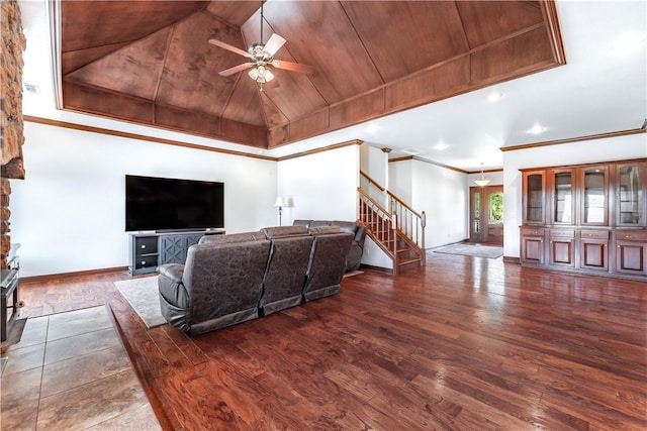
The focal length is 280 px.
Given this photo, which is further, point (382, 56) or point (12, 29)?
point (382, 56)

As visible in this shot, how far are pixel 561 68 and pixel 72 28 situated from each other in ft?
18.5

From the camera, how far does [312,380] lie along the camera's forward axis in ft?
6.59

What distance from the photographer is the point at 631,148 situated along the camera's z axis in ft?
17.1

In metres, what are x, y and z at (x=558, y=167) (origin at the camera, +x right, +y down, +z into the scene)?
(4.71, -0.97, 5.63)

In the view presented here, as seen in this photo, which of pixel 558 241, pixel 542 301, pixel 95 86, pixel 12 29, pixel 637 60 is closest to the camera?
pixel 12 29

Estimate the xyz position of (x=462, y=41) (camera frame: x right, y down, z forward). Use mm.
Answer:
(1689, -2113, 3410)

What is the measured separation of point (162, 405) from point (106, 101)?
5001 millimetres

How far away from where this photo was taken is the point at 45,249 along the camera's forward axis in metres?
4.70

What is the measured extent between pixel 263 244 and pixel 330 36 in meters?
3.15

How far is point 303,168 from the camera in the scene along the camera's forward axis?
7355mm

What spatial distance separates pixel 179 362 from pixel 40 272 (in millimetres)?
4338

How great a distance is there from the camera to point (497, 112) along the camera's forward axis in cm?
434

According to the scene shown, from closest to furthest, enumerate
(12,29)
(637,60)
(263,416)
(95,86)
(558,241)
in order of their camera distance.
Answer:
(263,416) < (12,29) < (637,60) < (95,86) < (558,241)

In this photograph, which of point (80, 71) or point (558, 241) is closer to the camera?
point (80, 71)

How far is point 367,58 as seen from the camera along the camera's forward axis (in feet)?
13.5

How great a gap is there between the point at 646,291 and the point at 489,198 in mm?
6394

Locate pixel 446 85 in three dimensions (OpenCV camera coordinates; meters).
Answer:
(1.62, -1.72, 3.70)

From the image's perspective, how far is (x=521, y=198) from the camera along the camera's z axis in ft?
20.6

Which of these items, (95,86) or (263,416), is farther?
(95,86)

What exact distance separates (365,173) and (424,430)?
229 inches

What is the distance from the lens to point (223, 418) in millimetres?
1628

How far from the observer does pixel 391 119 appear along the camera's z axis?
4730 mm
